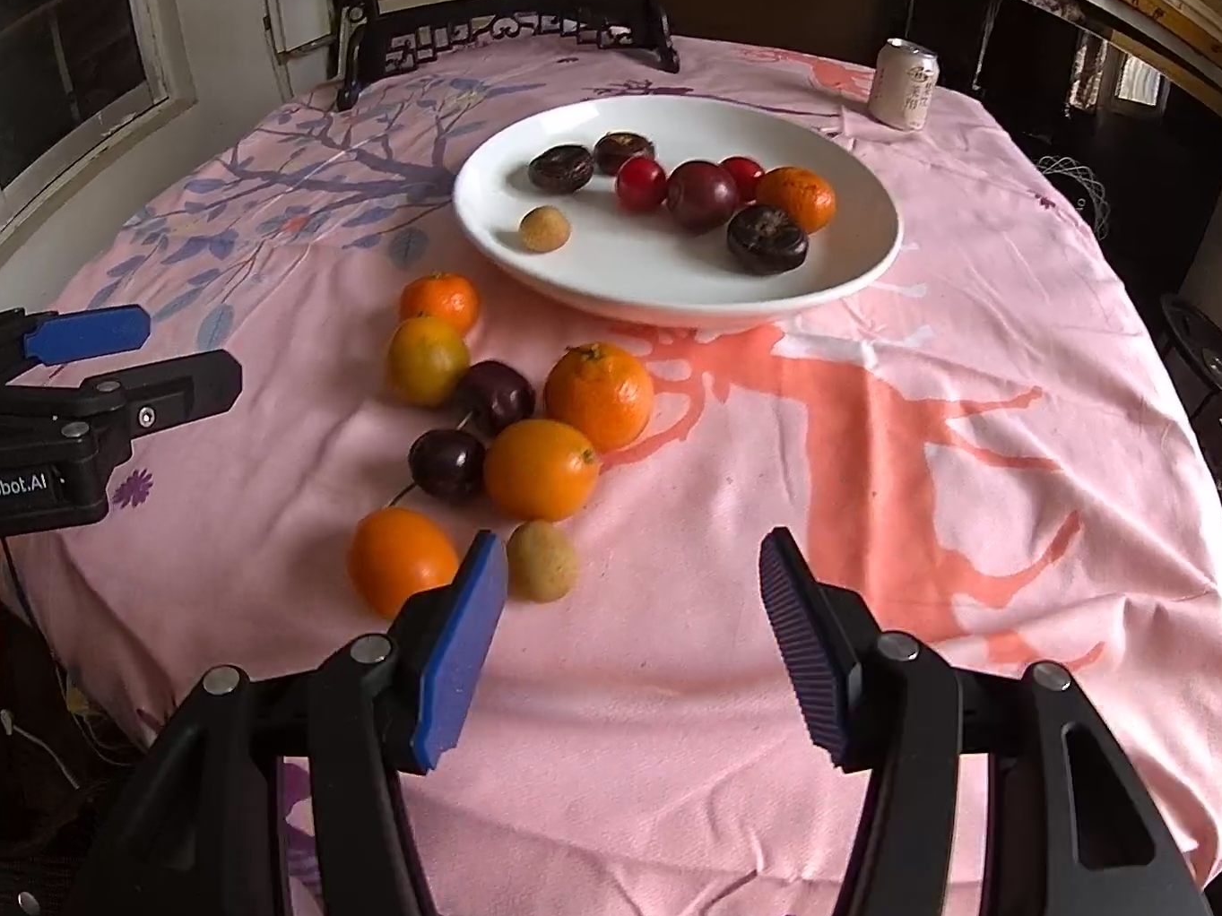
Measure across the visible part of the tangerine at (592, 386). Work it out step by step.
Physical size ≈ 3.8 cm
Edge pixels: (559, 362), (646, 424)
Size in pixels = √((646 - 559)² + (424 - 362)²) = 107 px
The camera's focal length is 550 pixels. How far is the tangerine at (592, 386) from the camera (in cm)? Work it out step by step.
Depth = focal length × physical size / size in pixels = 550 × 3.8 / 107 = 19.5 cm
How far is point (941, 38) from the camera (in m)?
0.85
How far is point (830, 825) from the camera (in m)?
0.12
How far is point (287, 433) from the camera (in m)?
0.21
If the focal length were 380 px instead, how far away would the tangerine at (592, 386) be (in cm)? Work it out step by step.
Depth = focal length × physical size / size in pixels = 380 × 3.8 / 107 = 13.5 cm
